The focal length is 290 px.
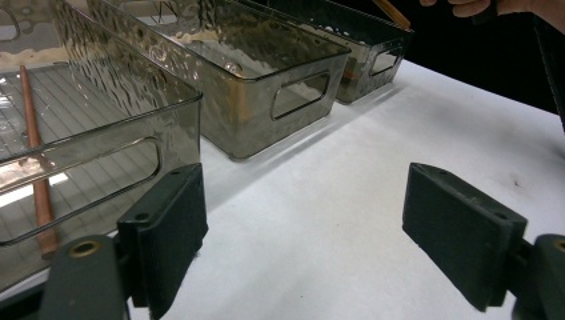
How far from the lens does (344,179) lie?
0.837 ft

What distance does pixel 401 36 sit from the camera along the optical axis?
0.39 m

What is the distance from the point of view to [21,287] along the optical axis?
0.473ft

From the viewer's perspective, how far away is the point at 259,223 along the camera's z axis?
203 millimetres

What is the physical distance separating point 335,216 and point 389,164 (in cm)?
10.0

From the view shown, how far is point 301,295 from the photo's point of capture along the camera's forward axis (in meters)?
0.17

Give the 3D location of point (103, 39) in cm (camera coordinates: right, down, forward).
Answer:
(-15.1, -10.2, 24.2)

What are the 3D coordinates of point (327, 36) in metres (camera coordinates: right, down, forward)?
(0.055, -0.147, 0.343)

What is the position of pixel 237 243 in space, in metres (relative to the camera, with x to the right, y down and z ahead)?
(-0.028, 0.054, 0.187)

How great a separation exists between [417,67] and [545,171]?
286 mm

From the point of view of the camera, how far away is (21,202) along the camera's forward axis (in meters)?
0.18

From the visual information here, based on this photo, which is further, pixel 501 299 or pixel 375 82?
pixel 375 82

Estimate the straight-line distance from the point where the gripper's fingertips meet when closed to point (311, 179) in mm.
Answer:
136

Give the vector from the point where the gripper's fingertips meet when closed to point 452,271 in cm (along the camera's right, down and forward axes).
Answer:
(3.7, 2.5, -3.3)

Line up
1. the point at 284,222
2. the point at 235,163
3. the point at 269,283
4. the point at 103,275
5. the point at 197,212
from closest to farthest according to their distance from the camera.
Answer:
the point at 103,275, the point at 197,212, the point at 269,283, the point at 284,222, the point at 235,163

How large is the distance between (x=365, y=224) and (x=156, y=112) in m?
0.16

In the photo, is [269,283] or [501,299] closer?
[501,299]

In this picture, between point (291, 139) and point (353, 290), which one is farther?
point (291, 139)

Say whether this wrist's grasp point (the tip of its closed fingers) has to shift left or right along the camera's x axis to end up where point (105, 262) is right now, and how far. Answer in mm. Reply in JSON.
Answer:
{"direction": "left", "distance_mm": 47}

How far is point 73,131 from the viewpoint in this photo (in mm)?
243

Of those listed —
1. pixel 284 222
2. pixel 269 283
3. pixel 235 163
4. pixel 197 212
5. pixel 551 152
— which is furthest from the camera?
pixel 551 152

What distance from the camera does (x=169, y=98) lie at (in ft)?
0.67

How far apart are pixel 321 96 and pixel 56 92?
26.4 centimetres

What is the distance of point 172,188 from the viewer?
0.270 feet

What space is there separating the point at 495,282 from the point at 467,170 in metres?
0.27

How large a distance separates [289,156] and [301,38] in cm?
15.0

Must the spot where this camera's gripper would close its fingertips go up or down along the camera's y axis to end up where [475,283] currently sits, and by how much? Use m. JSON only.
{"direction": "down", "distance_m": 0.025}
